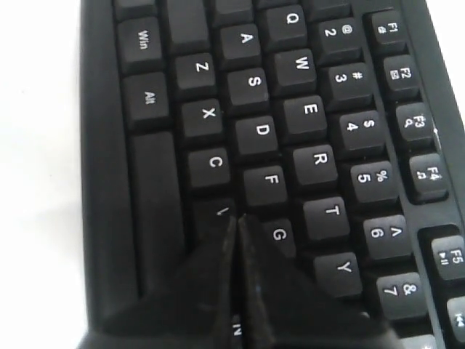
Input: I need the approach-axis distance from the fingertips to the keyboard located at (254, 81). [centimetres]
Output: 3.6
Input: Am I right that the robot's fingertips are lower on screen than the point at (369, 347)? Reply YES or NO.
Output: NO
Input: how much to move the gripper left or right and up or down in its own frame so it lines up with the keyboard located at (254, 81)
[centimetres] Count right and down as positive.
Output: (0.7, -5.4)
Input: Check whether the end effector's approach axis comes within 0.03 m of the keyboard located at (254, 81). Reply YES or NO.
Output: NO
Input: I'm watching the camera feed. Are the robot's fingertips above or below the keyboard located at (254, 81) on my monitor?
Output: below
